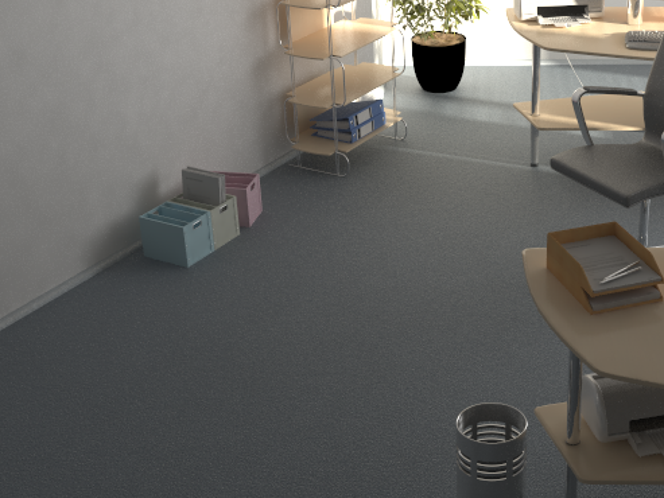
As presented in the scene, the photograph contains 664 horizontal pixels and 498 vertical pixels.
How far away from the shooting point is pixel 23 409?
14.3ft

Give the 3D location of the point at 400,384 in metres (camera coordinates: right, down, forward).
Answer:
(0.25, 0.49, 4.34)

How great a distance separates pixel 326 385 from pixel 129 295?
1126 mm

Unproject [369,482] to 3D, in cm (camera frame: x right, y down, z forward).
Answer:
(12, 75, 384)

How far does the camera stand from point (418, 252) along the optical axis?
5287mm

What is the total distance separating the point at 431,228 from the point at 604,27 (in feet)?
4.37

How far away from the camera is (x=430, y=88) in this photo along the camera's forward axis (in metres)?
7.16

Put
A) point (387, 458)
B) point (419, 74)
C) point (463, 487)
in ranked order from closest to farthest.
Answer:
point (463, 487) → point (387, 458) → point (419, 74)

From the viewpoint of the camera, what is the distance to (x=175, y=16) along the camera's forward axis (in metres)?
5.40

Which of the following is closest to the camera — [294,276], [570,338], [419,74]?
[570,338]

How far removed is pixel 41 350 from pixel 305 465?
1318mm

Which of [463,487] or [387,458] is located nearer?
[463,487]

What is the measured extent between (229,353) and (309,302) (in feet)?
1.55

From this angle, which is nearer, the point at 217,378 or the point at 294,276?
the point at 217,378

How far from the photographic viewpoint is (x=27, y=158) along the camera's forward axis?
4.85 meters

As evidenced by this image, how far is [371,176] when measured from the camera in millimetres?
6076

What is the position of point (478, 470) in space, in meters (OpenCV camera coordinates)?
(0.45, 0.68, 3.65)

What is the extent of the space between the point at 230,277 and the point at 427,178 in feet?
4.39

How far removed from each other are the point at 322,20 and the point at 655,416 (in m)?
3.38

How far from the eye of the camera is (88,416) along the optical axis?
4.29 meters

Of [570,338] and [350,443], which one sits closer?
[570,338]

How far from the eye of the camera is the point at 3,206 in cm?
480

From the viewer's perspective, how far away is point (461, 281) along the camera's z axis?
502cm
